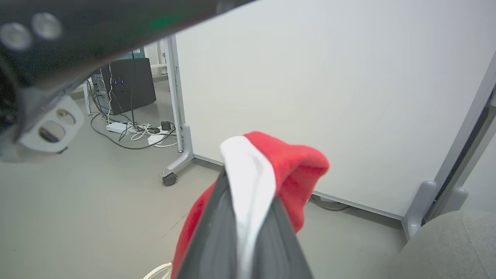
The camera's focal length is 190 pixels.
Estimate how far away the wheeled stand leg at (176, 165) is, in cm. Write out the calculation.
Physical size ≈ 26.1 cm
Edges: (168, 186), (190, 135)
Apparent size = √((190 − 168)² + (186 − 135)²) = 56 px
Depth = focal length × physical size ÷ apparent size = 190 × 26.1 ÷ 56 = 88.6 cm
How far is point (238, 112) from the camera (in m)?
0.769
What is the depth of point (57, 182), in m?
0.887
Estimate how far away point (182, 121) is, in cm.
93.6
